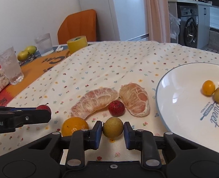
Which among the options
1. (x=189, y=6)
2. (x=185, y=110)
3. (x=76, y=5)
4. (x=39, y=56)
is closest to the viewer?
(x=185, y=110)

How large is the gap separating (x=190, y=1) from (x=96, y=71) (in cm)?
169.5

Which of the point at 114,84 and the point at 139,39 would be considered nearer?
the point at 114,84

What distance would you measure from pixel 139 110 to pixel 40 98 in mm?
224

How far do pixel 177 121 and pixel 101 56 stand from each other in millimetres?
305

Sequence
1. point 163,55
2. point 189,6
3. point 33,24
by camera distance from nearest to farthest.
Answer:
point 163,55
point 33,24
point 189,6

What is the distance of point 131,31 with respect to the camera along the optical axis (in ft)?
3.206

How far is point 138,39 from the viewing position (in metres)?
1.051

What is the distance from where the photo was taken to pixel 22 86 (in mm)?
371

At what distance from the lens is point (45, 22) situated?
3.416 feet

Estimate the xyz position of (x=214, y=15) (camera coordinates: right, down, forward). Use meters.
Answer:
(1.955, -1.406, 1.624)

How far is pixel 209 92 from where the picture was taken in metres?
0.177

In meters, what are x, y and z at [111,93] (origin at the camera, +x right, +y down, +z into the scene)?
(0.004, 0.007, 0.220)

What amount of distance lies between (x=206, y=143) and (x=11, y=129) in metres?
0.223

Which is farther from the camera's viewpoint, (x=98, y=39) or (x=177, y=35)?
(x=177, y=35)

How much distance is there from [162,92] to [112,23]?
2.868 ft

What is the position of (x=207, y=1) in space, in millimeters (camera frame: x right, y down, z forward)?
(1764, -1636, 1535)

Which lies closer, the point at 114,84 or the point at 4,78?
the point at 114,84

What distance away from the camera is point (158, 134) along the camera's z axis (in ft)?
0.528

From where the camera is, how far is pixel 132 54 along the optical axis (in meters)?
0.379

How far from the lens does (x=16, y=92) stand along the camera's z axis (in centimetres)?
35.0

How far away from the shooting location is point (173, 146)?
0.218 ft

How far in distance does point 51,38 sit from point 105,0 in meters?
0.643
